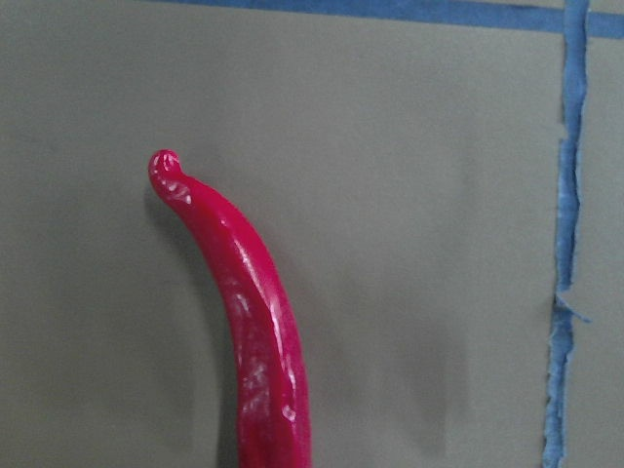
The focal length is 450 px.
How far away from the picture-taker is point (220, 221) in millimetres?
157

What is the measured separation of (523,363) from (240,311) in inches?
4.17

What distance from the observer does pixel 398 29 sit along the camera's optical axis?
176 millimetres

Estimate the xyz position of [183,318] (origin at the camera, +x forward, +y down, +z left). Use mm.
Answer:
(171, 31, 49)

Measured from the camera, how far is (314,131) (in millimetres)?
174

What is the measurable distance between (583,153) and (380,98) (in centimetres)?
8.0

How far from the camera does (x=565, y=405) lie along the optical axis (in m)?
0.167

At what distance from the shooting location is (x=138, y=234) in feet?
0.569

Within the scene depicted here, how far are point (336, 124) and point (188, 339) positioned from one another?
9.9 cm

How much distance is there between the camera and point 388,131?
0.570ft

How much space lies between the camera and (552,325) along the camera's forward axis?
0.555ft

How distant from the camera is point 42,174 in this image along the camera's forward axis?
0.575 feet

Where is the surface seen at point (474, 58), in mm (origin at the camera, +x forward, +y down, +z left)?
(175, -69, -62)

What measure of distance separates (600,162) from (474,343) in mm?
84

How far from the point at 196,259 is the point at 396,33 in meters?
0.116

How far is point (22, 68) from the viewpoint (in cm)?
17.8

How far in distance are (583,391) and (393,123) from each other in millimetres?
123

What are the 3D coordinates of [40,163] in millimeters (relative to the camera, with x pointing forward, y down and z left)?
(175, -28, 105)
